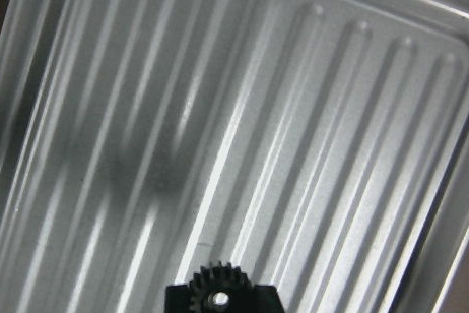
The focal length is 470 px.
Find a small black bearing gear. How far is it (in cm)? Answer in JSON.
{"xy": [220, 289], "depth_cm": 14.6}
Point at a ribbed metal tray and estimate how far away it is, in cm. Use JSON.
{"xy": [252, 85], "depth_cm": 19.2}
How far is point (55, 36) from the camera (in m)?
0.186
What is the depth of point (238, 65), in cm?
19.0
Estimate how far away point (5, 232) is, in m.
0.197
